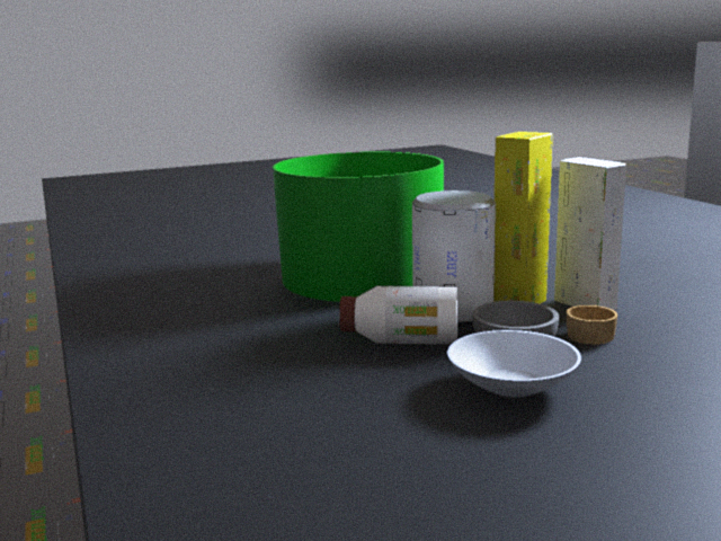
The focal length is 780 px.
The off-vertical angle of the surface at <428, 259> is 0°.
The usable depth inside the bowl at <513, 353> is 2 cm.
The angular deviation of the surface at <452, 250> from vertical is 0°.
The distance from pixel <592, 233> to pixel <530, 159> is 9 cm.
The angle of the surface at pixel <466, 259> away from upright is 0°.
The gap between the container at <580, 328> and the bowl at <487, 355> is 6 cm.
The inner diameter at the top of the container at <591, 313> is 4 cm.
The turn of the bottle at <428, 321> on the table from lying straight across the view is 7°.
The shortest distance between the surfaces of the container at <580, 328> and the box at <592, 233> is 3 cm.
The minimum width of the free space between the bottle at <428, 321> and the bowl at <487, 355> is 3 cm.
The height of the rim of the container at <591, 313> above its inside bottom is 2 cm.
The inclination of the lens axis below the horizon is 16°.
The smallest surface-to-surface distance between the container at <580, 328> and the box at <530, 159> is 5 cm.
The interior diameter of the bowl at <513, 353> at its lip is 9 cm.
